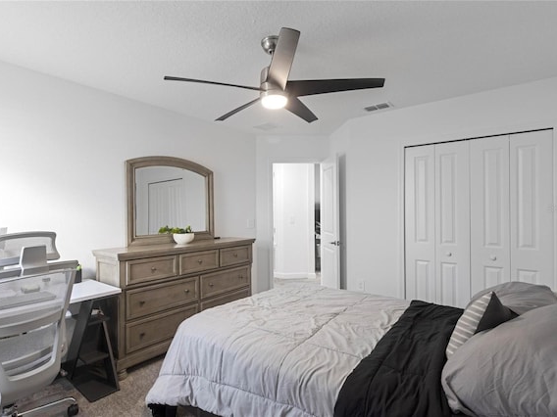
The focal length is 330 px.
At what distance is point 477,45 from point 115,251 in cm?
323

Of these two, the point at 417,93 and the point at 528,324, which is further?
the point at 417,93

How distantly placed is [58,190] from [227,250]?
1687 mm

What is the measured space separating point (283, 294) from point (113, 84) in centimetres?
235

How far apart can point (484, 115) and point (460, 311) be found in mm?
2128

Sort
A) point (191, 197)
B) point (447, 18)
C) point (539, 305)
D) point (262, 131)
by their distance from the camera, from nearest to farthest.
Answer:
point (539, 305), point (447, 18), point (191, 197), point (262, 131)

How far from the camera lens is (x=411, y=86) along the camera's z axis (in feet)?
10.1

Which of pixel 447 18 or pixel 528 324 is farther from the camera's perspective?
pixel 447 18

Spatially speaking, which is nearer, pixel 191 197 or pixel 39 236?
pixel 39 236

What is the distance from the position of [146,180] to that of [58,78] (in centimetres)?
115

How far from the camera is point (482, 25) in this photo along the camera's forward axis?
2.08m

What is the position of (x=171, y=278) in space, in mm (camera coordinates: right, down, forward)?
(-991, 647, 2984)

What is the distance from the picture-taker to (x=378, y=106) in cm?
361

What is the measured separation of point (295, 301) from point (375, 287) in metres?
1.93

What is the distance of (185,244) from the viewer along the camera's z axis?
11.2ft

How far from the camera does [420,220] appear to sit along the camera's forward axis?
3681 mm

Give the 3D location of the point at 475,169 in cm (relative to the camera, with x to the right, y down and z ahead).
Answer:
(197, -39, 334)

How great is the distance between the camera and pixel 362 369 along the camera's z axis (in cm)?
141

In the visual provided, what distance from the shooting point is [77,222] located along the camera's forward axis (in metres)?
2.83

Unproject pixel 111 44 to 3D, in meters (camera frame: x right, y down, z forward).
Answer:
(-1.13, -1.11, 2.18)

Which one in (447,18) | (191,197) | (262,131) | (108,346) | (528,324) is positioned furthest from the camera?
(262,131)

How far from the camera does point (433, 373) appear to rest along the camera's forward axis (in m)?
1.33

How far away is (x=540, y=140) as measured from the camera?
3.02 meters
